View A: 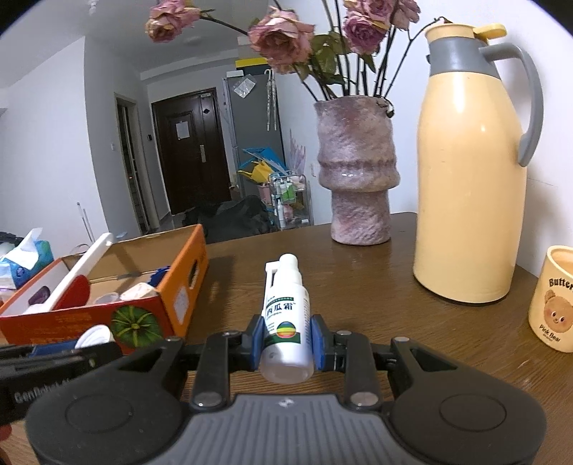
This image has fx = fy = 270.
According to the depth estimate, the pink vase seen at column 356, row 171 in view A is 0.364 m from the camera.
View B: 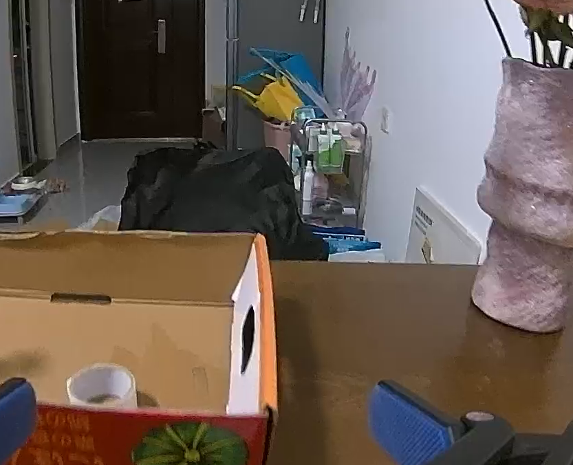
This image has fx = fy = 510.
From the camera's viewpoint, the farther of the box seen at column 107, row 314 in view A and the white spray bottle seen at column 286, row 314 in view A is the box.
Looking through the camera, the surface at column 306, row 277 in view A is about 0.354 m away.
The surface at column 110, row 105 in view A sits 2.259 m from the camera.
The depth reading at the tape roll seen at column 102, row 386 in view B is 0.310 m.
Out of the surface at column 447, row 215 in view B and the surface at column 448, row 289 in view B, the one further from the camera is the surface at column 447, row 215 in view B.
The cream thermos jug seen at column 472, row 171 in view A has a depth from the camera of 0.197 m.
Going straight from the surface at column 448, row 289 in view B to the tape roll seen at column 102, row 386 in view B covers 0.356 m.
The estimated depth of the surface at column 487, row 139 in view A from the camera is 0.176 m.
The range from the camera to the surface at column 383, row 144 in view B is 1.788 m.
